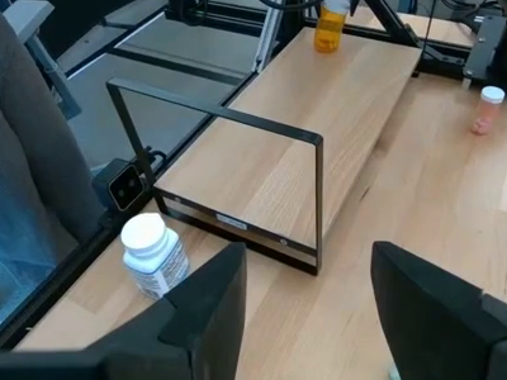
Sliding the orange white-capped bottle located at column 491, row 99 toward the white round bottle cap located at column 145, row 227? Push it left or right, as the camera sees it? left
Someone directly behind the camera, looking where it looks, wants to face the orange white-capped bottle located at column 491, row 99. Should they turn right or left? right
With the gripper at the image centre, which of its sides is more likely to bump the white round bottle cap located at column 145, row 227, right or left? left
